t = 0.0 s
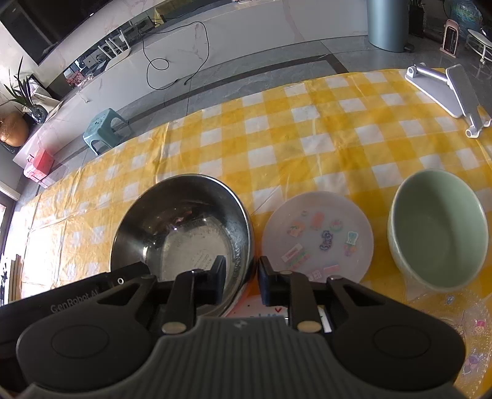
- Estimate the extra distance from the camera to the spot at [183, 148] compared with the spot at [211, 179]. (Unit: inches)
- 5.8 inches.
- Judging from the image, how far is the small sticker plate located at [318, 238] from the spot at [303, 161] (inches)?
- 3.5 inches.
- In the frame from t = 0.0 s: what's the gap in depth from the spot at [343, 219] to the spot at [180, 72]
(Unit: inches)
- 38.2 inches.
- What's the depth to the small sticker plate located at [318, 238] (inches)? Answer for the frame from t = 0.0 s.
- 7.7 inches.
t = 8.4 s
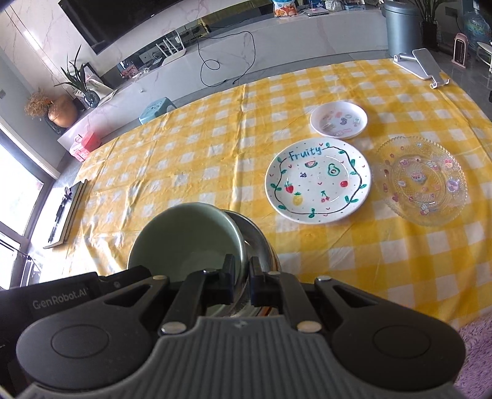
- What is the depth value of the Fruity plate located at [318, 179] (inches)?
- 11.8 inches.
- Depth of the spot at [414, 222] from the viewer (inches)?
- 8.5 inches.
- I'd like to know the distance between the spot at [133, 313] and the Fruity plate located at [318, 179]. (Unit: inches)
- 11.2 inches.
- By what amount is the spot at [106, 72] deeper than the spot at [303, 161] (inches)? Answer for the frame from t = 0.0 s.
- 31.6 inches.
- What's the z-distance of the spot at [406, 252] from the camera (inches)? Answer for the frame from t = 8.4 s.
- 8.3 inches.
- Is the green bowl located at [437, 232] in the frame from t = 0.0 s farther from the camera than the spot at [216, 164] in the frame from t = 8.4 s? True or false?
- False.
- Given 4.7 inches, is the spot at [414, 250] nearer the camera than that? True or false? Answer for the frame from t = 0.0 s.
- False.
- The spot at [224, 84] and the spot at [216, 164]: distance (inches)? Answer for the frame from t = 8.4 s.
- 51.2 inches.
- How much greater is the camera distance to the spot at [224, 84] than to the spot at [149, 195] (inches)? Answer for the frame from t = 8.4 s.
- 39.8 inches.
